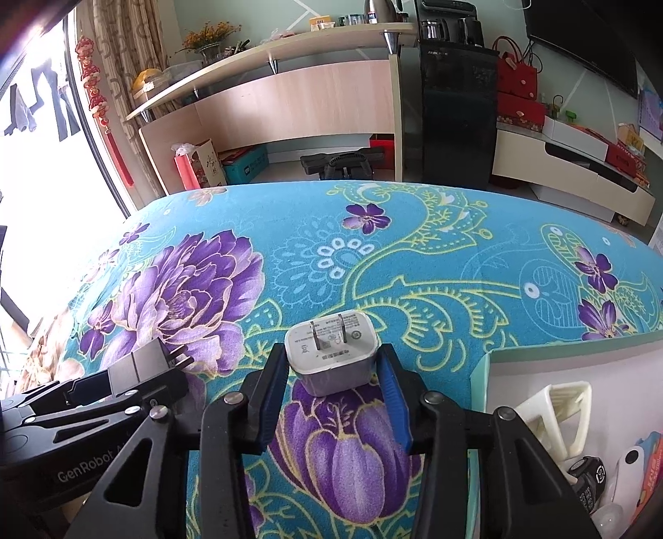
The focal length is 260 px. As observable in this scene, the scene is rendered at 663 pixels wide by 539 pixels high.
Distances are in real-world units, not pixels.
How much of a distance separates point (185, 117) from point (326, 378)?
1643 millimetres

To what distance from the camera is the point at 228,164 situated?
1.238m

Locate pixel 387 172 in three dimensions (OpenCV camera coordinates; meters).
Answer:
(0.280, -0.549, 1.133)

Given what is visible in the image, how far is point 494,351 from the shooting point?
0.102 meters

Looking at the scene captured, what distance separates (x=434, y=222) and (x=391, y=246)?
0.170ft

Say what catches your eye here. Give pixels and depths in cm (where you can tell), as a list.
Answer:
- wooden desk [290, 108]: 107.7 cm
- black adapter [141, 365]: 12.5 cm
- black cabinet [456, 108]: 73.8 cm
- pale green-edged white box [580, 356]
- cream plastic holder [555, 415]
- white wall charger [331, 352]: 11.2 cm

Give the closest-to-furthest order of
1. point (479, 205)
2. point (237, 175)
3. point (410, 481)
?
1. point (410, 481)
2. point (479, 205)
3. point (237, 175)

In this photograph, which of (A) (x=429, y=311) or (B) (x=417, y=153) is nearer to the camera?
(A) (x=429, y=311)

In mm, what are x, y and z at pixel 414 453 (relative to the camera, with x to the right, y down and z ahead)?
(27, 53, 64)

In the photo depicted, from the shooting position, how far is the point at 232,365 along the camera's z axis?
0.493 feet

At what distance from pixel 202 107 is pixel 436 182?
1.402m

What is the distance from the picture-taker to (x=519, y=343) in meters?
0.128

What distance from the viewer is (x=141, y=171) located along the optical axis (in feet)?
3.316

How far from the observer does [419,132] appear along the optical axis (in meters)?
1.049

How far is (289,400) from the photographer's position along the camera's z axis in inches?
5.21

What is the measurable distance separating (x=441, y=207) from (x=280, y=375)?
0.206 metres

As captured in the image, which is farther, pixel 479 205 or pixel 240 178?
pixel 240 178

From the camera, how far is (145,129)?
85.7cm
